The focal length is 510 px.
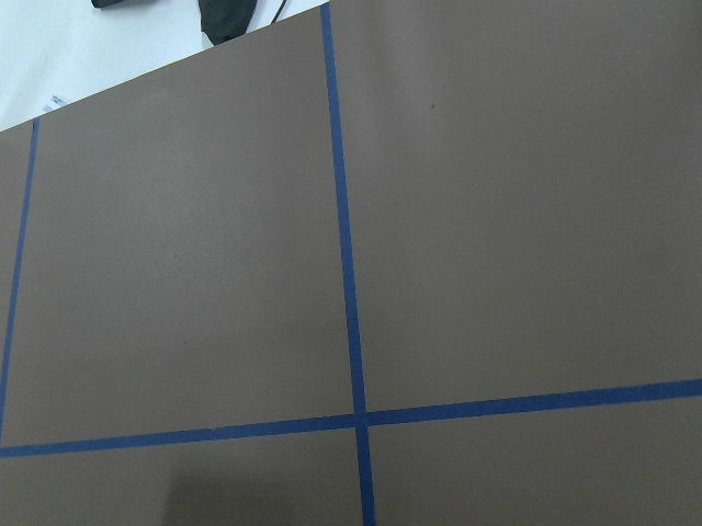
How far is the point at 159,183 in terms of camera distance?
0.530 meters

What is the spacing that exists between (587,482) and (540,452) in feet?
0.105

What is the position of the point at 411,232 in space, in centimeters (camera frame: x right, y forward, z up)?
(4.9, 41.0, 2.6)

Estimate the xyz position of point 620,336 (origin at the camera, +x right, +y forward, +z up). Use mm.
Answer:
(177, 335, -47)

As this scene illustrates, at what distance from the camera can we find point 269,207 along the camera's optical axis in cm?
46.9

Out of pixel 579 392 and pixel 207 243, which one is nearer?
pixel 579 392

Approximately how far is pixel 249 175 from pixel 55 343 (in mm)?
271

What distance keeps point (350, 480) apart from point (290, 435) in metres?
0.060

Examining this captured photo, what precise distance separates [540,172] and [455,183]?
63mm

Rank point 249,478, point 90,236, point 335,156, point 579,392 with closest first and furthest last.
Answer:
1. point 579,392
2. point 249,478
3. point 335,156
4. point 90,236

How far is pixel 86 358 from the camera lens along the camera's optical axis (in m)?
0.506

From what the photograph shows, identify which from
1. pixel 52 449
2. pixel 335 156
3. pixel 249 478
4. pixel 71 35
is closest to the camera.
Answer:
pixel 249 478

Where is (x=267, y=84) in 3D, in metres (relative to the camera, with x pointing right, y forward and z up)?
(-0.084, 0.508, 0.180)

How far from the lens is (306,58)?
49.8 centimetres

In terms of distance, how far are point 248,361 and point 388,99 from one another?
260 mm

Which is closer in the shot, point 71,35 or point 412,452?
point 412,452

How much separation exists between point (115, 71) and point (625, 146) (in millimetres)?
718

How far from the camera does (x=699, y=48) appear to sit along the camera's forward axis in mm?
362

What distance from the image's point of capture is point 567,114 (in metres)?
0.387

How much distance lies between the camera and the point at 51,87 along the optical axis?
0.825 metres

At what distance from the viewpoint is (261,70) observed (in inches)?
20.33

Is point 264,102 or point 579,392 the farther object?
point 264,102

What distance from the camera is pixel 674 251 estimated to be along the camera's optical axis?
1.103 ft
